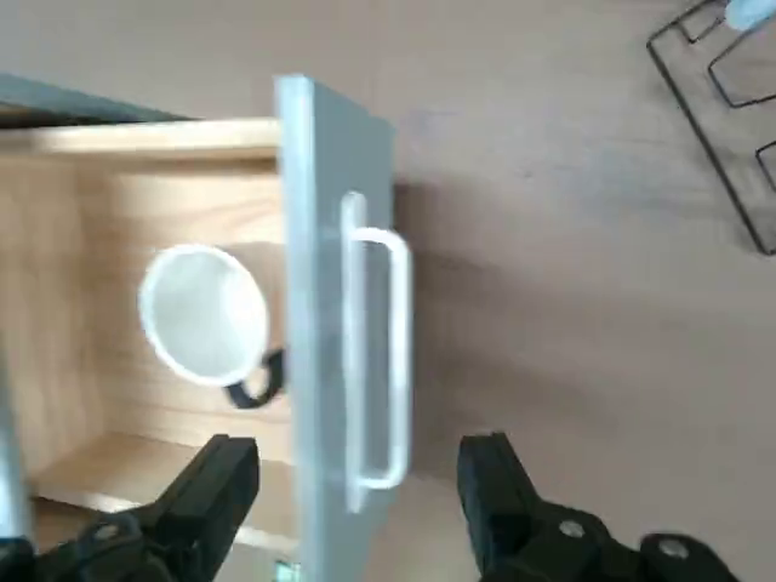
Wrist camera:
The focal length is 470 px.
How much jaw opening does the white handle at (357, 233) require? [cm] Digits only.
3.9

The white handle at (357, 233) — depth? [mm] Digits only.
263

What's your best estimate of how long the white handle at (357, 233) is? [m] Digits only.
0.162

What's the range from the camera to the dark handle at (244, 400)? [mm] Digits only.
334

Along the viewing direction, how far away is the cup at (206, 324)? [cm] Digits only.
36.2

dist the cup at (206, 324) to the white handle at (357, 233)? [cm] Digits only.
16.9

